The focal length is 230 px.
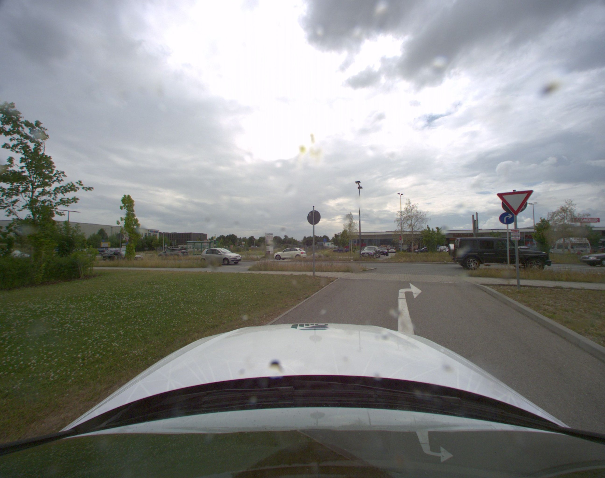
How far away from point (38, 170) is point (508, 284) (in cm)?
1785

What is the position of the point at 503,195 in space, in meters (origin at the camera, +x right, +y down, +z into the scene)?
(6.07, -1.29, 6.99)

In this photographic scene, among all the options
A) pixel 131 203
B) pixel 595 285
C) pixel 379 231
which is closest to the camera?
pixel 595 285

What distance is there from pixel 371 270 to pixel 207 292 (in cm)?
943

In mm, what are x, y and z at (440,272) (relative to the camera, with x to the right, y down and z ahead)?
(7405, 1883, 12521)

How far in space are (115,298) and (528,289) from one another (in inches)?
456

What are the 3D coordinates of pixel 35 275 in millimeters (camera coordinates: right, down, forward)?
(-9511, 1313, 7926)

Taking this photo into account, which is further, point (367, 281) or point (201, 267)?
point (201, 267)

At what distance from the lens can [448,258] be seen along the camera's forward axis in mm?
15210

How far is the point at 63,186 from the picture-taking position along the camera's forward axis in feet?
30.9

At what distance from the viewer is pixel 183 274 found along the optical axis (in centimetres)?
1044

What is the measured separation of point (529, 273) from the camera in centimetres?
980

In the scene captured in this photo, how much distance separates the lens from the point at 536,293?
6.18 meters

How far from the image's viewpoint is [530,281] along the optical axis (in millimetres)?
8709

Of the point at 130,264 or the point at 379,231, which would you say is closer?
the point at 130,264

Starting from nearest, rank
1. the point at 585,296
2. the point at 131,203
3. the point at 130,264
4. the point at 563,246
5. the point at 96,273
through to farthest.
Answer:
the point at 585,296
the point at 96,273
the point at 130,264
the point at 131,203
the point at 563,246

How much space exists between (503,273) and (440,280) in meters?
3.75

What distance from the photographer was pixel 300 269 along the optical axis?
13.5 meters

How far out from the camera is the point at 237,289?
698 cm

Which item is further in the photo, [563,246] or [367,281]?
[563,246]

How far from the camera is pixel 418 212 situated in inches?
1239

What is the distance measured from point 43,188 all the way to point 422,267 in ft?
65.5

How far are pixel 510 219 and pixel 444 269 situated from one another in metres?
4.57
